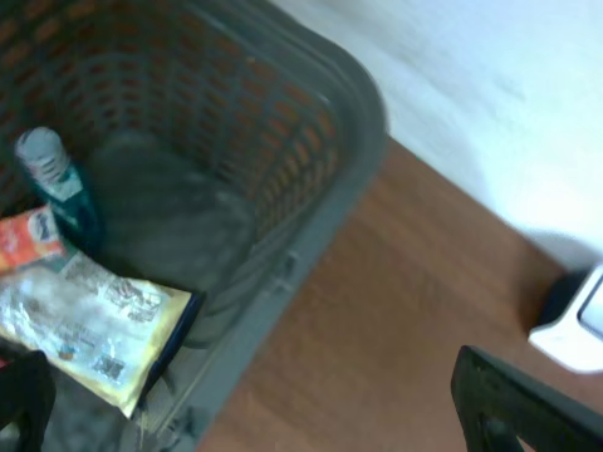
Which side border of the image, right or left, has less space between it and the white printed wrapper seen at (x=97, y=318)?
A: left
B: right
A
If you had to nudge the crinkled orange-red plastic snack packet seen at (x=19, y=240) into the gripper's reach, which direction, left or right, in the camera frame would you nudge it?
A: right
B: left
A
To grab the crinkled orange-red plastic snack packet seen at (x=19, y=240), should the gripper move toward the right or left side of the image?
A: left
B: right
A
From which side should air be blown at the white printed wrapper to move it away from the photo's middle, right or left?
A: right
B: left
A
